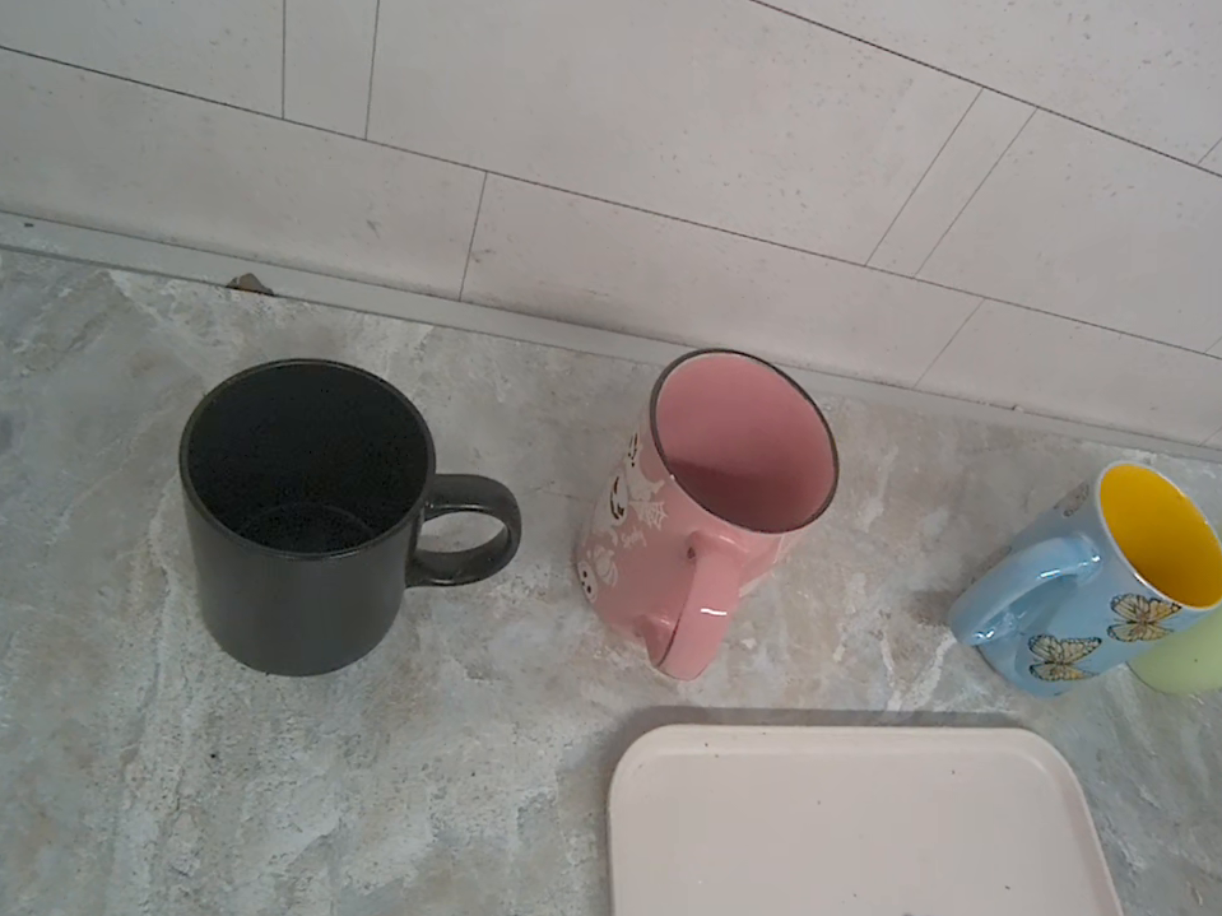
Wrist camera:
Which way should the black mug seen at (311, 480) be pushed to move it toward the nearest side edge of the photo, left or right?

left

Would moving the pink mug seen at (728, 470) rightward in the camera view bring it horizontally closer to the black mug seen at (311, 480)?

no

